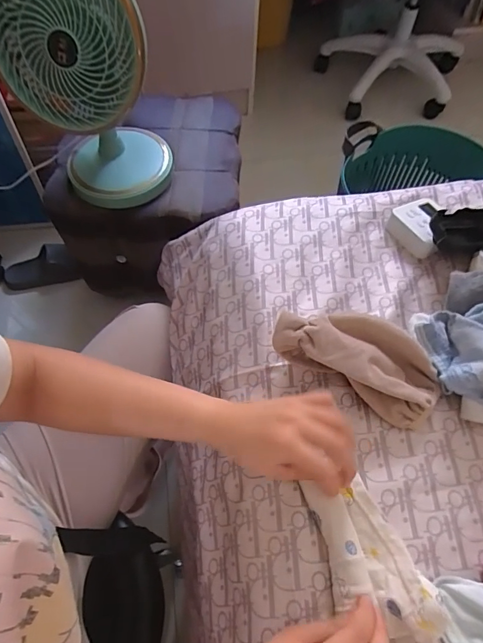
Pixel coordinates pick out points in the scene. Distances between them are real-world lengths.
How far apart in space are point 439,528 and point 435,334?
19.5 cm

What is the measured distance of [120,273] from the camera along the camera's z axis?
958 mm

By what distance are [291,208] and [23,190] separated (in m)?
0.81

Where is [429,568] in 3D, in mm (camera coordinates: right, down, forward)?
(170, 227, 344)

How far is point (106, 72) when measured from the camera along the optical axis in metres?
0.62

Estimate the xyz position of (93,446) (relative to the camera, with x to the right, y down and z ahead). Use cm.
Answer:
(-22.5, 19.3, 56.0)

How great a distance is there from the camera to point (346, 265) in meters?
0.52

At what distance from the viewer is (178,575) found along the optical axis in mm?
724

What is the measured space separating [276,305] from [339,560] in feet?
0.92

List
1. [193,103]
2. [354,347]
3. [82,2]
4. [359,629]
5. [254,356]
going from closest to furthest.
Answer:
[359,629] → [354,347] → [254,356] → [82,2] → [193,103]

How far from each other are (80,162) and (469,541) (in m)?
0.92

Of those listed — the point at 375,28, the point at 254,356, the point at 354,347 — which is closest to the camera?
the point at 354,347

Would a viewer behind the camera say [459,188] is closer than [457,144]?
Yes

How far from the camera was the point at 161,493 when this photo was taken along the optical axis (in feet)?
2.63

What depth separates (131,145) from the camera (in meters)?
0.85

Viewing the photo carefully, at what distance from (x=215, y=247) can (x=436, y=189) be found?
0.32 m

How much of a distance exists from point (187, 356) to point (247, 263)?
147 millimetres

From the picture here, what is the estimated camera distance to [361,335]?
420 mm

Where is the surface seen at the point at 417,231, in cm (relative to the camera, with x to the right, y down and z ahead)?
(22.0, -10.7, 52.8)

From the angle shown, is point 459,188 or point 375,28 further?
point 375,28

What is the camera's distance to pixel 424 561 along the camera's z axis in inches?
13.65

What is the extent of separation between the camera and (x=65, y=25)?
0.60 m
